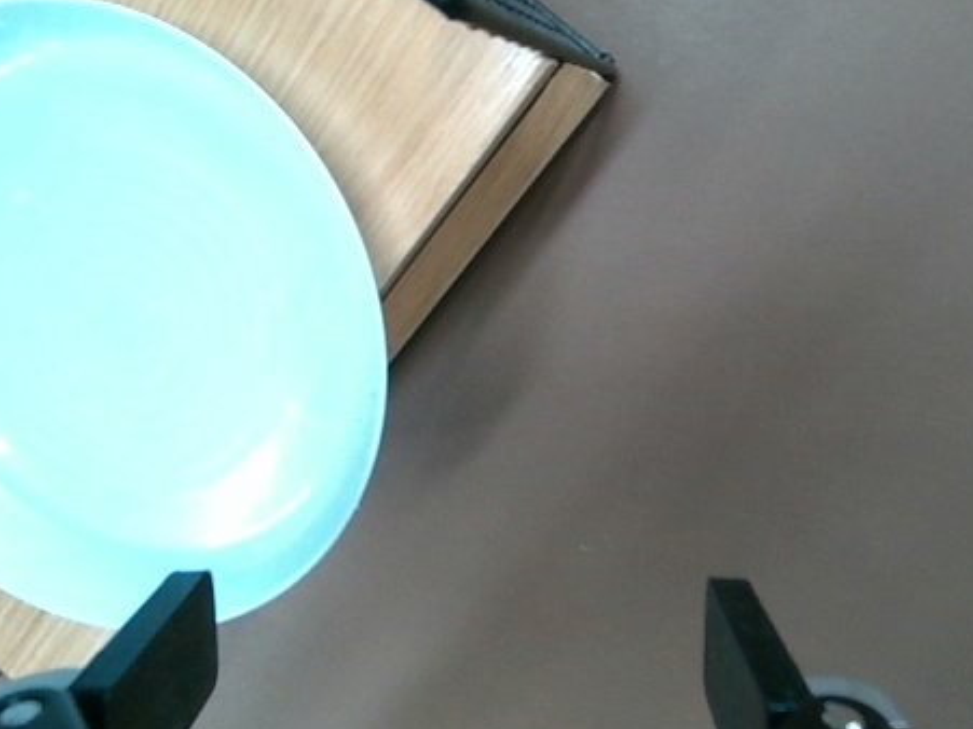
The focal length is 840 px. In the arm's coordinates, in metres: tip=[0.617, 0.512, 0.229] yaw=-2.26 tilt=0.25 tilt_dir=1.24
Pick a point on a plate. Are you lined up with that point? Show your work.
Plate: pixel (108, 354)
Spot straight below the gripper: (614, 319)
Gap right in the image ~ -0.134 m
Gap up in the image ~ 0.023 m (as if seen from straight overhead; perspective puts the point's pixel below the landing spot)
Image right, in the arm's axes = (cos(yaw), sin(yaw)) = (cos(-2.26), sin(-2.26)) = (-0.636, -0.772)
Image up, in the arm's axes = (-sin(yaw), cos(yaw)) = (0.772, -0.636)
Move = gap right * image right + gap up * image up = -0.134 * (-0.636, -0.772) + 0.023 * (0.772, -0.636) = (0.103, 0.089) m
New position = tip + move = (0.617, 0.512) + (0.103, 0.089) = (0.720, 0.601) m
Length of the move = sqrt(0.103**2 + 0.089**2) = 0.136 m
Lined up (within 0.02 m)? 0.136 >= 0.02, so no
